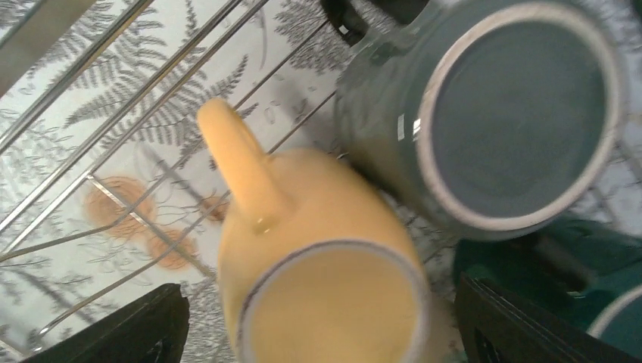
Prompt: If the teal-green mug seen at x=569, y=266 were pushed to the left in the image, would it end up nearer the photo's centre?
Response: yes

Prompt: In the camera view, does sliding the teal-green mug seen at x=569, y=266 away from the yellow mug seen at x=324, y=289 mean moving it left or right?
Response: right

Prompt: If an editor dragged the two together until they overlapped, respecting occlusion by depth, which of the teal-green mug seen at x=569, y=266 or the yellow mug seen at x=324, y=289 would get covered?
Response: the teal-green mug

